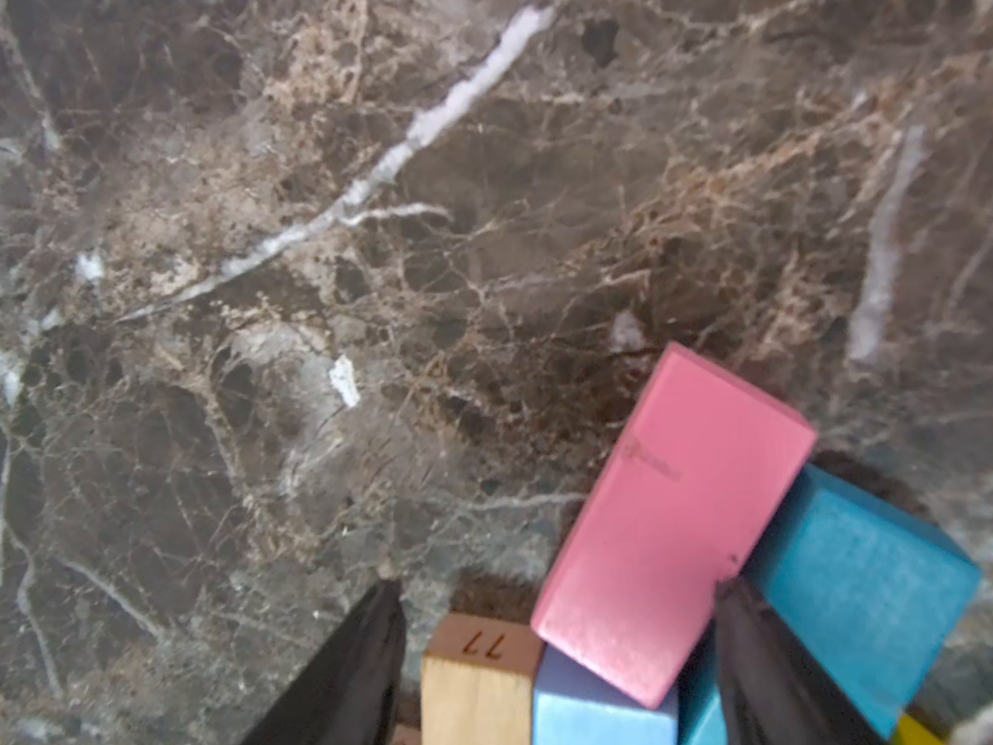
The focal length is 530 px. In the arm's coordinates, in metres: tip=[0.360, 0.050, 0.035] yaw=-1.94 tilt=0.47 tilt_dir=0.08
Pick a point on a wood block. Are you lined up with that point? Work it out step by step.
Wood block: at (478, 703)
Spot straight below the gripper: (570, 581)
Error right in the picture ≈ -0.020 m
Error up in the picture ≈ -0.028 m
Picture right, in the arm's axes = (cos(yaw), sin(yaw)) = (cos(-1.94), sin(-1.94)) = (-0.361, -0.933)
Picture up, in the arm's axes = (-sin(yaw), cos(yaw)) = (0.933, -0.361)
Move = error right × picture right + error up × picture up = -0.020 × (-0.361, -0.933) + (-0.028) × (0.933, -0.361) = (-0.019, 0.029) m
Target = tip + move = (0.360, 0.050) + (-0.019, 0.029) = (0.341, 0.079) m
Distance to move = √((-0.019)² + 0.029²) = 0.035 m
Lined up (within 0.02 m)? 0.035 ≥ 0.02, so no
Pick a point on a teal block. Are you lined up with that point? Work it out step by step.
Teal block: at (861, 581)
Spot straight below the gripper: (570, 581)
Error right in the picture ≈ 0.052 m
Error up in the picture ≈ 0.007 m
Picture right, in the arm's axes = (cos(yaw), sin(yaw)) = (cos(-1.94), sin(-1.94)) = (-0.361, -0.933)
Picture up, in the arm's axes = (-sin(yaw), cos(yaw)) = (0.933, -0.361)
Move = error right × picture right + error up × picture up = 0.052 × (-0.361, -0.933) + 0.007 × (0.933, -0.361) = (-0.012, -0.051) m
Target = tip + move = (0.360, 0.050) + (-0.012, -0.051) = (0.348, -0.001) m
Distance to move = √((-0.012)² + (-0.051)²) = 0.052 m
Lined up (within 0.02 m)? 0.052 ≥ 0.02, so no
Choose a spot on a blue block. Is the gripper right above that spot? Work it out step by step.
Blue block: at (599, 726)
Spot straight below the gripper: (570, 581)
Error right in the picture ≈ 0.005 m
Error up in the picture ≈ -0.029 m
Picture right, in the arm's axes = (cos(yaw), sin(yaw)) = (cos(-1.94), sin(-1.94)) = (-0.361, -0.933)
Picture up, in the arm's axes = (-sin(yaw), cos(yaw)) = (0.933, -0.361)
Move = error right × picture right + error up × picture up = 0.005 × (-0.361, -0.933) + (-0.029) × (0.933, -0.361) = (-0.029, 0.006) m
Target = tip + move = (0.360, 0.050) + (-0.029, 0.006) = (0.331, 0.056) m
Distance to move = √((-0.029)² + 0.006²) = 0.030 m
Lined up (within 0.02 m)? 0.030 ≥ 0.02, so no
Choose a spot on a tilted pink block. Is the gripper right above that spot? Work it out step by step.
Tilted pink block: at (673, 522)
Spot straight below the gripper: (570, 581)
Error right in the picture ≈ 0.020 m
Error up in the picture ≈ 0.013 m
Picture right, in the arm's axes = (cos(yaw), sin(yaw)) = (cos(-1.94), sin(-1.94)) = (-0.361, -0.933)
Picture up, in the arm's axes = (-sin(yaw), cos(yaw)) = (0.933, -0.361)
Move = error right × picture right + error up × picture up = 0.020 × (-0.361, -0.933) + 0.013 × (0.933, -0.361) = (0.005, -0.023) m
Target = tip + move = (0.360, 0.050) + (0.005, -0.023) = (0.365, 0.027) m
Distance to move = √(0.005² + (-0.023)²) = 0.024 m
Lined up (within 0.02 m)? 0.024 ≥ 0.02, so no
